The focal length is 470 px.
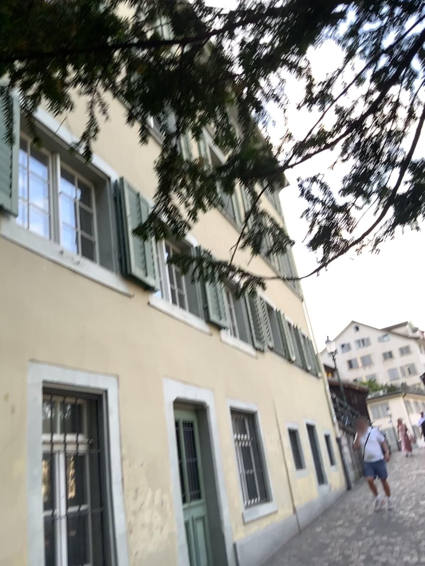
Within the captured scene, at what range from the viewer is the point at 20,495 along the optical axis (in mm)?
3053

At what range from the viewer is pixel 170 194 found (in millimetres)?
1178

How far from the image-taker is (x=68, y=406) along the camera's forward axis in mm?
3932

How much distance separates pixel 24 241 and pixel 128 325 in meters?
1.56

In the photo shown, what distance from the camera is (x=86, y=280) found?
14.5ft

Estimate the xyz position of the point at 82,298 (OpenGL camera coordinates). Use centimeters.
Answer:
(-119, -15, -428)

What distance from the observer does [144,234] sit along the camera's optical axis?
1.25m

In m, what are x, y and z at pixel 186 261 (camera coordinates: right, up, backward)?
(-0.10, 0.07, -1.72)

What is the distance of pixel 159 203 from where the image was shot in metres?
1.20

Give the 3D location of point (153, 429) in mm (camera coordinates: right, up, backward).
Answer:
(-610, -1487, -4770)

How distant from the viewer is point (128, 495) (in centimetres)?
416

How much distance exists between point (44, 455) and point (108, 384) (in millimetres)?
819

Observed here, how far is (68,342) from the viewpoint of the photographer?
3.95 meters

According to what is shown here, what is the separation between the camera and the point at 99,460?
4062mm
